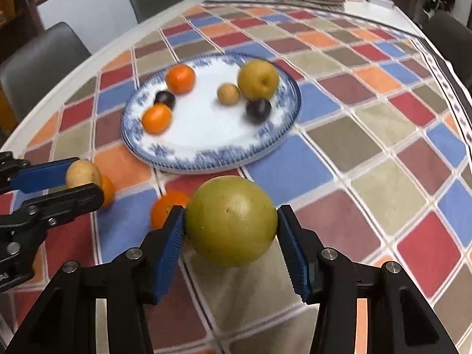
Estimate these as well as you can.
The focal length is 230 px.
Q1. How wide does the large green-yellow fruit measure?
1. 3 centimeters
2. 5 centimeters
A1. 2.

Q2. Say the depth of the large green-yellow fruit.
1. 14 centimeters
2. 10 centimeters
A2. 2.

